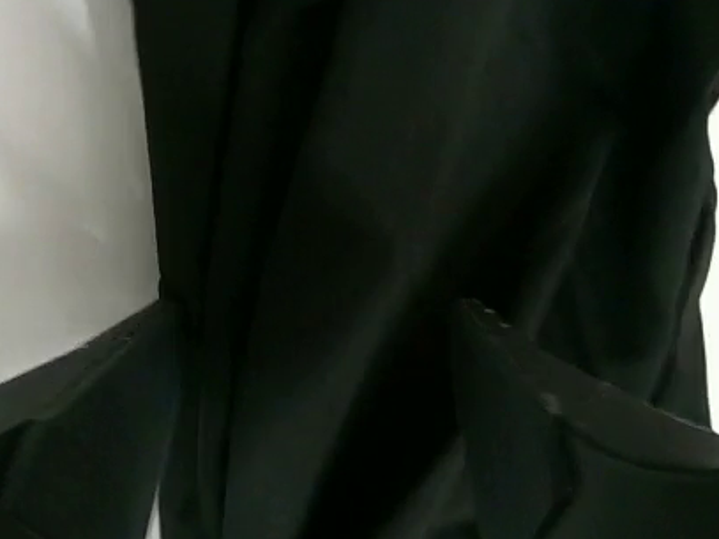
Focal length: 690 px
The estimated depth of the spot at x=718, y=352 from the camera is 35.0cm.
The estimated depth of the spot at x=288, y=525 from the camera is 16.6cm.
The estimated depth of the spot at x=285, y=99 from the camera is 14.0cm.
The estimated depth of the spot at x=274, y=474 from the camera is 16.0cm.
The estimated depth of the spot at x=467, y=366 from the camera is 13.7cm.
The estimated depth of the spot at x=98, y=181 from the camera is 13.5cm.
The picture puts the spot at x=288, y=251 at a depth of 14.8cm.
